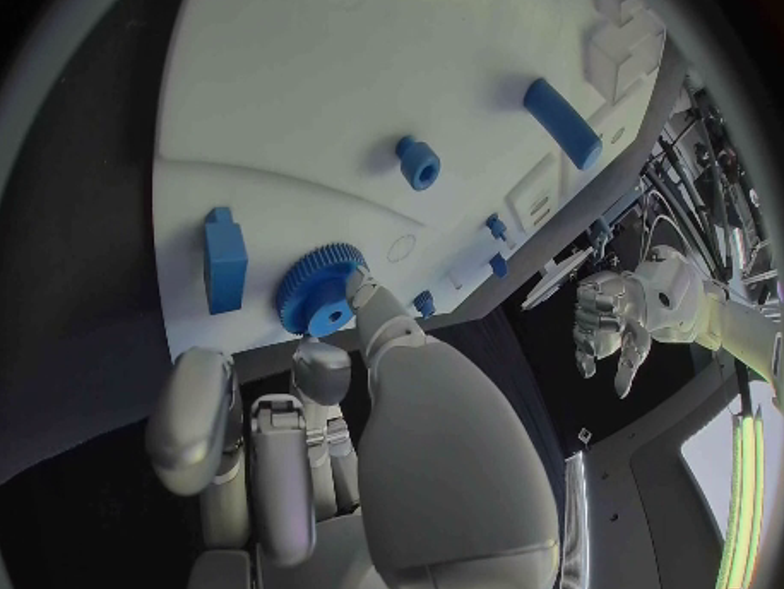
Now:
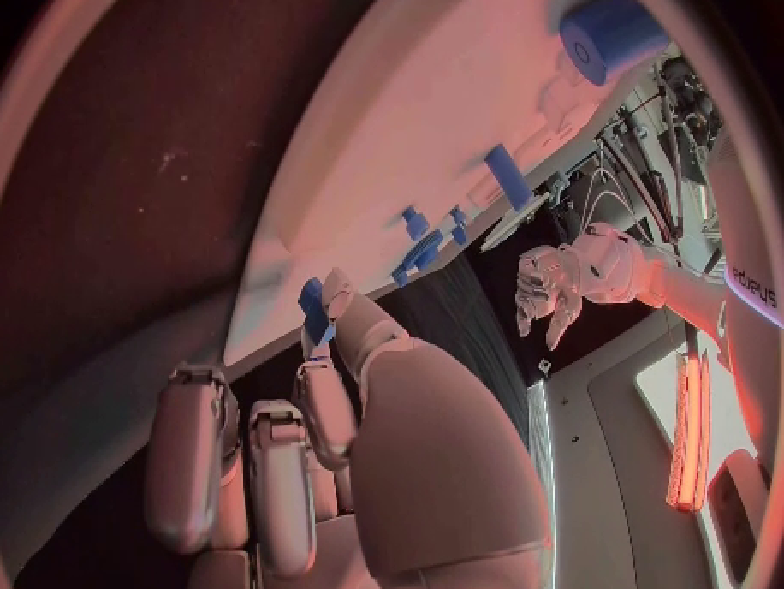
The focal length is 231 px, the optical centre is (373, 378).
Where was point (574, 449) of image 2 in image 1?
[612, 529]
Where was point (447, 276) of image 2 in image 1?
[483, 330]
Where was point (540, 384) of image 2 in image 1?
[579, 456]
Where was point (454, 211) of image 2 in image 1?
[491, 221]
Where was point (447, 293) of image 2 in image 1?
[486, 353]
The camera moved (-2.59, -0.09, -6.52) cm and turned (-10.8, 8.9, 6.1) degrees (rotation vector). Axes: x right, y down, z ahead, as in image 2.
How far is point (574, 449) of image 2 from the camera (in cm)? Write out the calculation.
Same point in image 1: (612, 529)
Lens distortion: too large to triangulate
Depth by eye ≈ 168.3 cm
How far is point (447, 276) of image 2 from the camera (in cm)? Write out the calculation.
Same point in image 1: (483, 330)
Lens distortion: too large to triangulate
Depth by eye ≈ 182.2 cm
